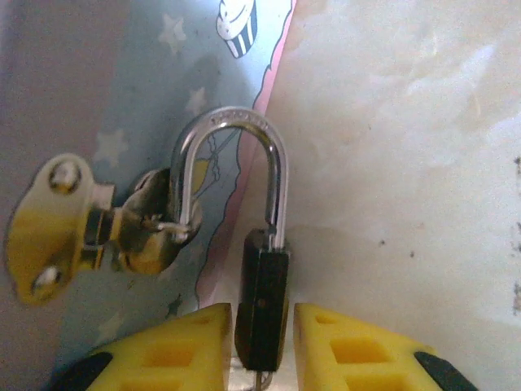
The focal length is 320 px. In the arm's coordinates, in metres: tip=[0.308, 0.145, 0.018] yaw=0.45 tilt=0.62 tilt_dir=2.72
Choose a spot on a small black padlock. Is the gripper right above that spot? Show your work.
Small black padlock: at (262, 302)
Spot straight below the gripper: (262, 320)
Gap right in the picture ≈ 0.006 m
Gap up in the picture ≈ 0.010 m
Picture right, in the arm's axes = (cos(yaw), sin(yaw)) = (cos(0.45), sin(0.45)) = (0.900, 0.435)
Picture up, in the arm's axes = (-sin(yaw), cos(yaw)) = (-0.435, 0.900)
Move = gap right × picture right + gap up × picture up = 0.006 × (0.900, 0.435) + 0.010 × (-0.435, 0.900) = (0.001, 0.012) m
New position = tip + move = (0.308, 0.145) + (0.001, 0.012) = (0.309, 0.157) m
Distance to move = √(0.001² + 0.012²) = 0.012 m
Lined up (within 0.02 m)? 0.012 < 0.02, so yes
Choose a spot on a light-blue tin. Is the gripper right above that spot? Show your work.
Light-blue tin: at (164, 73)
Spot straight below the gripper: (262, 320)
Gap right in the picture ≈ -0.003 m
Gap up in the picture ≈ 0.059 m
Picture right, in the arm's axes = (cos(yaw), sin(yaw)) = (cos(0.45), sin(0.45)) = (0.900, 0.435)
Picture up, in the arm's axes = (-sin(yaw), cos(yaw)) = (-0.435, 0.900)
Move = gap right × picture right + gap up × picture up = -0.003 × (0.900, 0.435) + 0.059 × (-0.435, 0.900) = (-0.028, 0.052) m
New position = tip + move = (0.308, 0.145) + (-0.028, 0.052) = (0.280, 0.197) m
Distance to move = √((-0.028)² + 0.052²) = 0.059 m
Lined up (within 0.02 m)? 0.059 ≥ 0.02, so no
